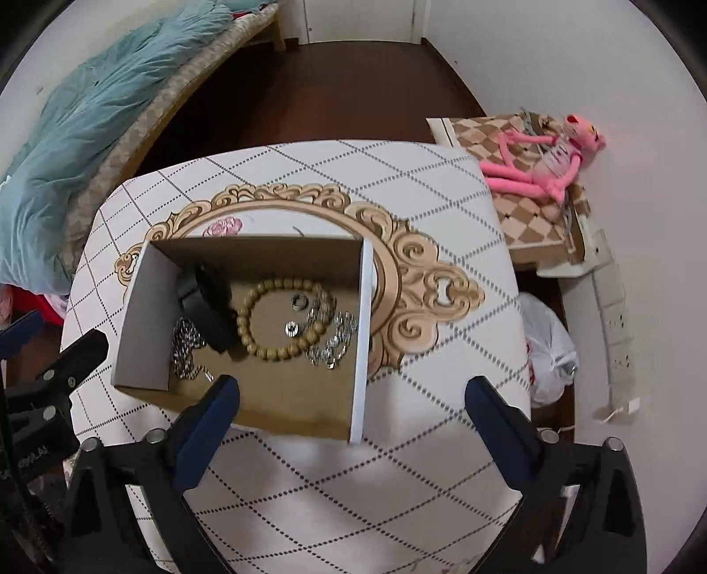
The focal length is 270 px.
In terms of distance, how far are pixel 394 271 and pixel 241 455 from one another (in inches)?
8.04

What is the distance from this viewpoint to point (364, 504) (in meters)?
0.171

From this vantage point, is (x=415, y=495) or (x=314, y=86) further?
(x=314, y=86)

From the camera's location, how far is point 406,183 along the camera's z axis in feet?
0.876

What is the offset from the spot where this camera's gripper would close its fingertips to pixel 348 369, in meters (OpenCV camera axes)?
(-0.003, 0.016, 0.077)

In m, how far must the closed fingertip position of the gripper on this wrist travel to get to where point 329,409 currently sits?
0.083

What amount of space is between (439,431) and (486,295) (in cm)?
12.4

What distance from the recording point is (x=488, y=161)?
558mm

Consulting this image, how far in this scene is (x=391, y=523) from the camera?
0.537 ft

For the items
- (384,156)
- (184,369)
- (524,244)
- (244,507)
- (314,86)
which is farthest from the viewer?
(314,86)

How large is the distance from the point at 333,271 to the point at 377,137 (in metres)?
0.951

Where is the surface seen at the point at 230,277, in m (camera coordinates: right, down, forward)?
(-0.107, -0.021, 0.225)

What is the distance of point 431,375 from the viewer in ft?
0.670

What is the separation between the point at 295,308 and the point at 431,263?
0.125m

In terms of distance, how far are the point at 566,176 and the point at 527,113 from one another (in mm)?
328

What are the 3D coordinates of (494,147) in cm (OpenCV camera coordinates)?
(38.6, -41.2, 57.5)

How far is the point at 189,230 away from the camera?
0.257 metres

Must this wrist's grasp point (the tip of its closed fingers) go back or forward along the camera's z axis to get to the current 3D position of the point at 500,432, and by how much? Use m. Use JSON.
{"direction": "back", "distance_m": 0.053}

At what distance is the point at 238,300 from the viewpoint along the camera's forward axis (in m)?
0.225

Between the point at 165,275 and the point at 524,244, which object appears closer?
the point at 165,275

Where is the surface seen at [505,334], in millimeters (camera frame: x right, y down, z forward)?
(136, 29, 212)

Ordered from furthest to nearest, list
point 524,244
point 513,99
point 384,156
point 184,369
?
point 513,99
point 524,244
point 384,156
point 184,369

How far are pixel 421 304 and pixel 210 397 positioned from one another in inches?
7.06

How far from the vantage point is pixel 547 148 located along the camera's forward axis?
483 millimetres

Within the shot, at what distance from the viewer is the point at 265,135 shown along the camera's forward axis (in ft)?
3.105

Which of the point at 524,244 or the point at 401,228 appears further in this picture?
the point at 524,244

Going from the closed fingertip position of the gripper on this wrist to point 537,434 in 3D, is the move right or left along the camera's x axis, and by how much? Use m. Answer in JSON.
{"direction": "right", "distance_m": 0.059}
